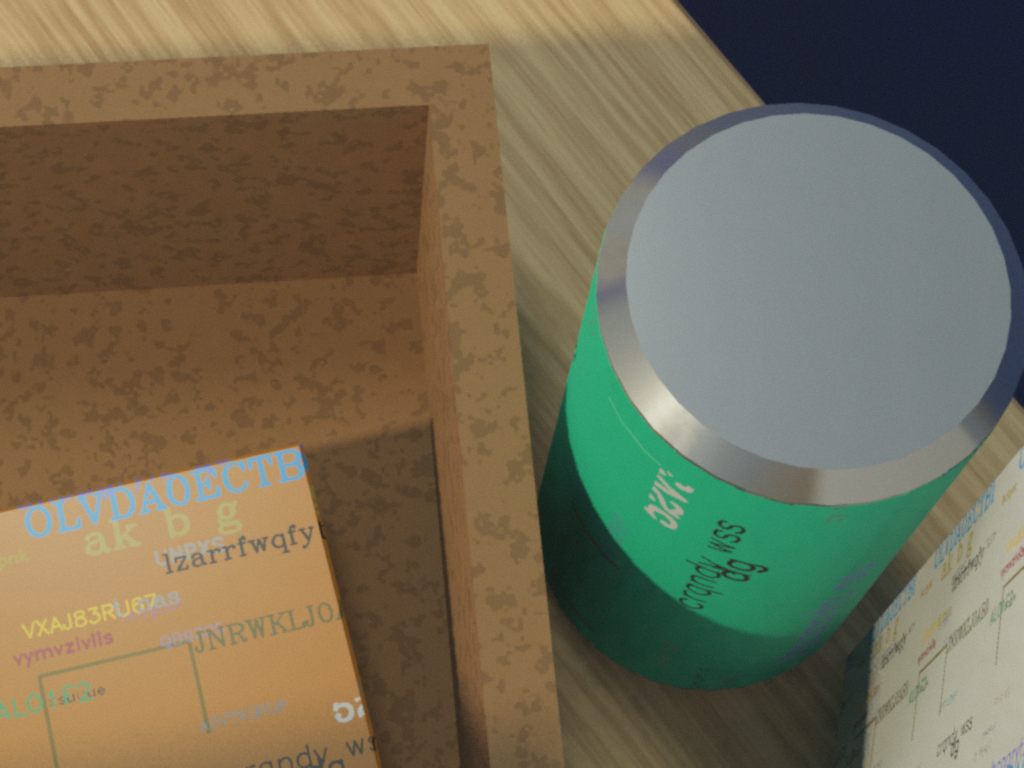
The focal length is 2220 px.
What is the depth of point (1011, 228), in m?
1.063
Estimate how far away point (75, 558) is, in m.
0.399
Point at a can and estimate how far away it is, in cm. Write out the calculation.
Pixel: (771, 388)
Opposite edges: (575, 350), (975, 452)
Size in the image = √((975 − 575)² + (452 − 350)²) = 413 px
True size ≈ 6.5 cm
Depth = focal length × true size ÷ size in the image = 2220 × 6.5 ÷ 413 = 34.9 cm
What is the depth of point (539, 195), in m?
0.470
